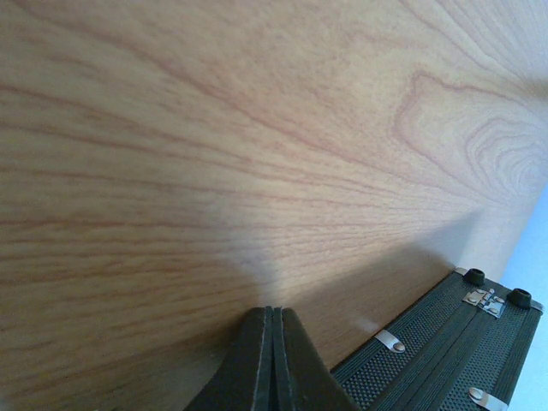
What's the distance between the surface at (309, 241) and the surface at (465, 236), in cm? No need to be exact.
around 22 cm

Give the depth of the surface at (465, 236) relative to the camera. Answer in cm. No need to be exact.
around 27 cm

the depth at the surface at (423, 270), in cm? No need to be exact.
around 21 cm

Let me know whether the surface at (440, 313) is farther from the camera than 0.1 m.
yes

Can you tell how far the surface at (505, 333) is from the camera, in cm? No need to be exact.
around 20 cm

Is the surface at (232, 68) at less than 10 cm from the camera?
yes

